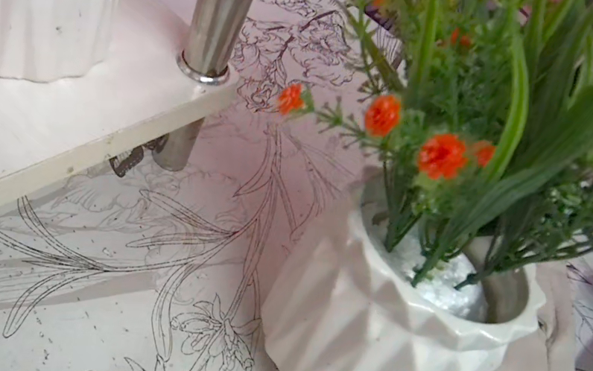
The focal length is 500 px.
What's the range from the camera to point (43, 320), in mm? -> I'd say 212 millimeters.
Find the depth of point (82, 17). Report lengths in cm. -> Its depth is about 21.4 centimeters.
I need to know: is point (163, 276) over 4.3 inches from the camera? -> yes
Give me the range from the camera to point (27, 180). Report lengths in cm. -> Roughly 18.9 centimeters.
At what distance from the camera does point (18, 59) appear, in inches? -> That's 8.2 inches.
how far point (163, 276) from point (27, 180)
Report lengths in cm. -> That's roughly 9.5 centimeters.
